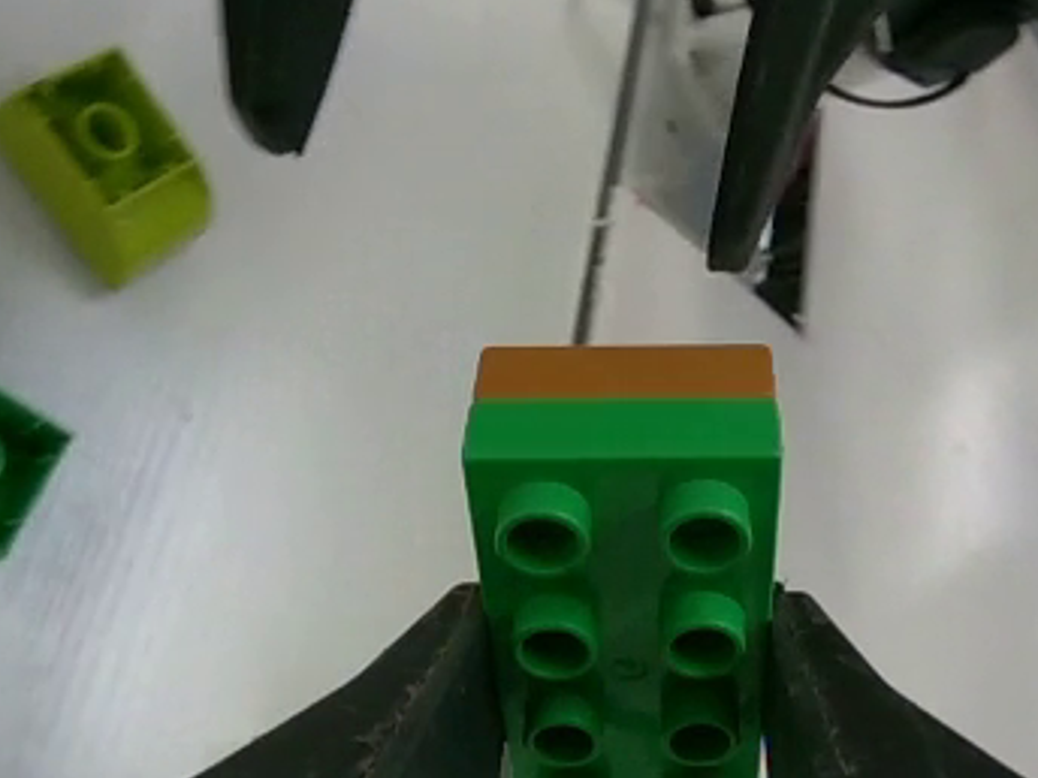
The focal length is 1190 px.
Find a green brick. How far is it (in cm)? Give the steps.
Location: (629, 607)
Edge pixels: (488, 621), (766, 618)
Apparent size = √((766 - 488)² + (621 - 618)²) = 278 px
Physical size ≈ 3.0 cm
Distance = focal length · physical size / apparent size = 1190 · 3.0 / 278 = 12.8 cm
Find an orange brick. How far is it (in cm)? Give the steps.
Location: (623, 372)
Edge pixels: (478, 373), (770, 370)
Apparent size = √((770 - 478)² + (373 - 370)²) = 292 px
Physical size ≈ 3.1 cm
Distance = focal length · physical size / apparent size = 1190 · 3.1 / 292 = 12.6 cm
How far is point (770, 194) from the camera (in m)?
0.145
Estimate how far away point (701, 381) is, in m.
0.124
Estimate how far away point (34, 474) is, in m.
0.251
